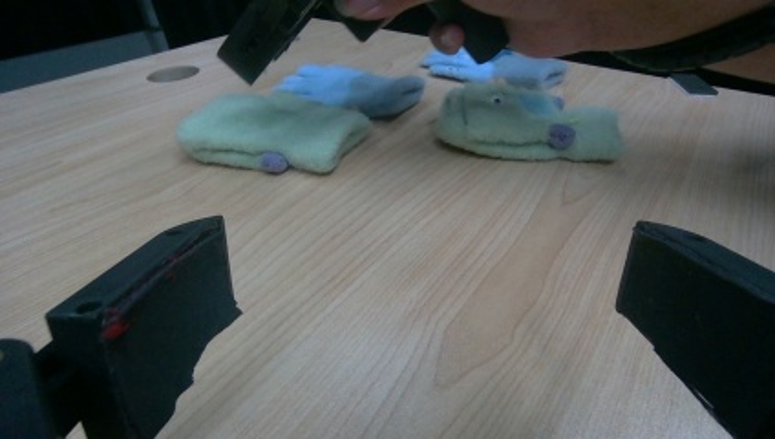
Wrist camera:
| length estimate for the fuzzy green glove located at x=507, y=123 | 11 cm |
| the fuzzy green glove located at x=507, y=123 distance from lens | 24 cm |
